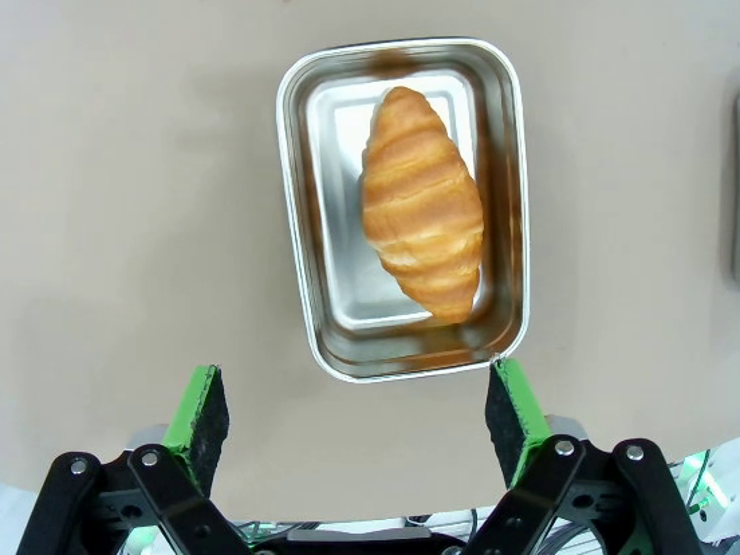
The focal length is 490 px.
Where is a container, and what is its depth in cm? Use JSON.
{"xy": [369, 333], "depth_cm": 32.2}
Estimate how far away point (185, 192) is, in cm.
30.3
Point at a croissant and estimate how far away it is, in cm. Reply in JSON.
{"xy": [422, 219], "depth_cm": 25.8}
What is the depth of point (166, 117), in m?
0.290
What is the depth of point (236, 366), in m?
0.333
